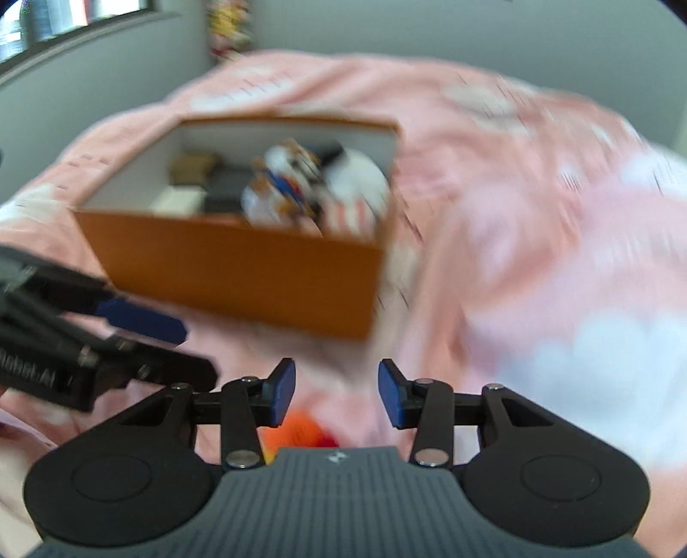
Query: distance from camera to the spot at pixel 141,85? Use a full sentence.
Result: The spot at pixel 141,85 lies at roughly 107.5cm from the camera.
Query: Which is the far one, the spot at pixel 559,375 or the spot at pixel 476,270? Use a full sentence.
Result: Of the spot at pixel 559,375 and the spot at pixel 476,270, the camera is farther from the spot at pixel 476,270.
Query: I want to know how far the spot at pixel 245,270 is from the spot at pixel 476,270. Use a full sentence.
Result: Taking depth into account, the spot at pixel 245,270 and the spot at pixel 476,270 are 17.5cm apart.
